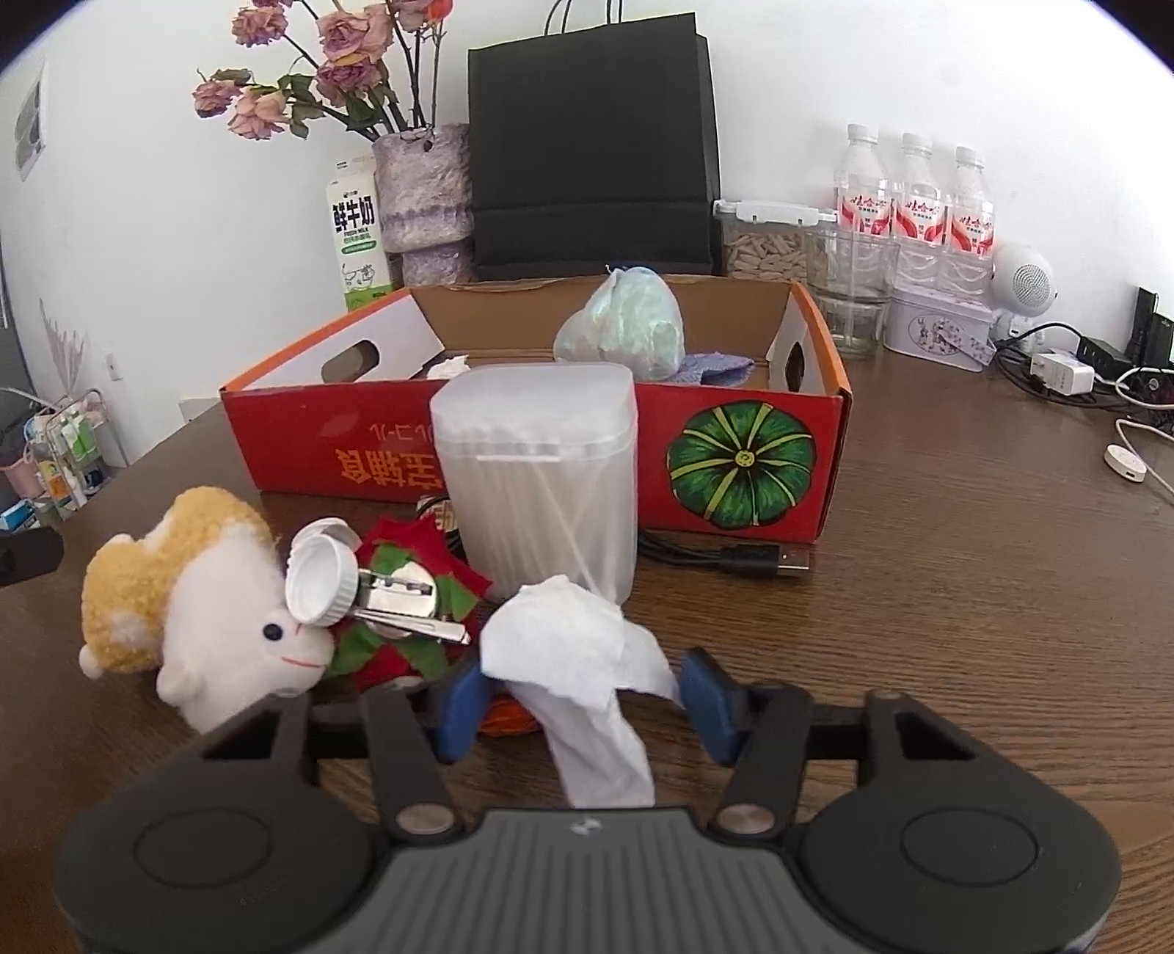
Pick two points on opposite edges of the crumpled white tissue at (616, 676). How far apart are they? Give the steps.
Real size ≈ 3.5 cm
Edges: (540, 726), (660, 648)
Apparent size = √((660 − 540)² + (726 − 648)²) = 143 px
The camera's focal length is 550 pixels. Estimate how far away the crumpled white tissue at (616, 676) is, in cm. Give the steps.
Depth = focal length × real size ÷ apparent size = 550 × 3.5 ÷ 143 = 13.5 cm
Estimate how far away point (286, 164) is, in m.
0.636
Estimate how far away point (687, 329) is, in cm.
39.9
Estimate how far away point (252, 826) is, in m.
0.047
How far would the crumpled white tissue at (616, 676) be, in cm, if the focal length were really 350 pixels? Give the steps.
Depth = focal length × real size ÷ apparent size = 350 × 3.5 ÷ 143 = 8.6 cm
